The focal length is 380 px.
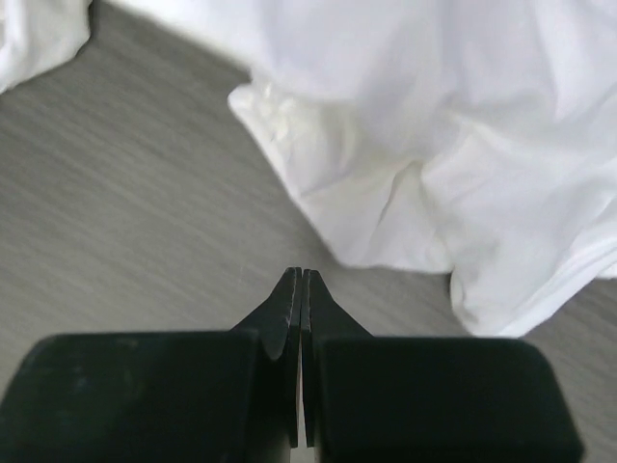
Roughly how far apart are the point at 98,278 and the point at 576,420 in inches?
10.90

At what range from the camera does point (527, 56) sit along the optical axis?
11.6 cm

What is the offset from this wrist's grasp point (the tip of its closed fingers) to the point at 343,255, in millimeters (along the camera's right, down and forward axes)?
(19, -7, 31)

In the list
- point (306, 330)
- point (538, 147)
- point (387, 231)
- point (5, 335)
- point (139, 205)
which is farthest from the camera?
point (5, 335)

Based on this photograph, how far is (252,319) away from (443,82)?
9.1 cm

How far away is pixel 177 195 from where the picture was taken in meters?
0.192

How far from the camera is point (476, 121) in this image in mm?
127

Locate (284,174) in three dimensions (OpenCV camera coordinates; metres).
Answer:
(-0.011, -0.025, 0.168)

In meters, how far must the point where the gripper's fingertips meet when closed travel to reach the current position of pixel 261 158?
0.066

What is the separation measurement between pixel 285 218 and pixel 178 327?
0.090 m

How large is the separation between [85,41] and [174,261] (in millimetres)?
113

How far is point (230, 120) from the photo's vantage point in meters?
0.180

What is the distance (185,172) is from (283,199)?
0.168 feet

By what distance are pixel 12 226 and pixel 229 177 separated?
128mm

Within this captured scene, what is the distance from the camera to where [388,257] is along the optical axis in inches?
6.93

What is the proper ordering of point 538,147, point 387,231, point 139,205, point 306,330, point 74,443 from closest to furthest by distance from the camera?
point 74,443 < point 306,330 < point 538,147 < point 387,231 < point 139,205

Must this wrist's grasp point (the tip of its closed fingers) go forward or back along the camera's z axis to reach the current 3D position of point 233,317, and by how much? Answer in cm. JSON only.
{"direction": "forward", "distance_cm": 5.9}

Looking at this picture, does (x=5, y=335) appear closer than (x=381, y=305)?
No

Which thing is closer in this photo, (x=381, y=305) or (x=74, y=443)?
(x=74, y=443)

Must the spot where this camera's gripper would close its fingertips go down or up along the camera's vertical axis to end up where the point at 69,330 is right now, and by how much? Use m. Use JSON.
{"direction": "down", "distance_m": 0.041}

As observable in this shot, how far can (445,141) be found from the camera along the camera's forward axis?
13.1cm

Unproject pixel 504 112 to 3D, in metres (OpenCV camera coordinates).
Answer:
(0.064, -0.039, 0.123)

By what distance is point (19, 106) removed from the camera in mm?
187

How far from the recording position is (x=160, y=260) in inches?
7.99

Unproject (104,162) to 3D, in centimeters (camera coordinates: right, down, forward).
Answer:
(-10.5, -3.5, 19.1)

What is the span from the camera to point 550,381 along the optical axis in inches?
1.27

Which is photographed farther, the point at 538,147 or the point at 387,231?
the point at 387,231
